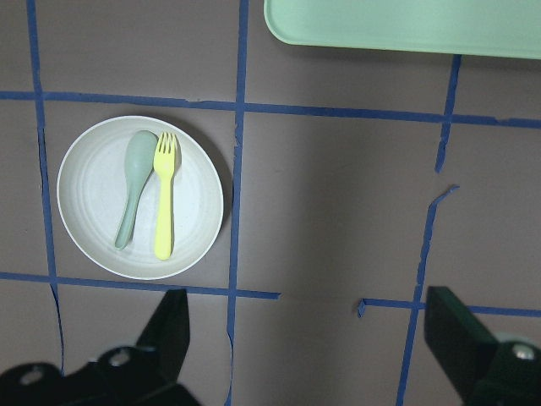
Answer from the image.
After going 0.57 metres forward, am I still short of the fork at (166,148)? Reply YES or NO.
NO
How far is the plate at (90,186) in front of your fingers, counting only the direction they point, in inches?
About 12.8 inches.
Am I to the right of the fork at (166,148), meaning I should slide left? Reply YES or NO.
YES
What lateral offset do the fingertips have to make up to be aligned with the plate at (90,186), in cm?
24.8 centimetres left.
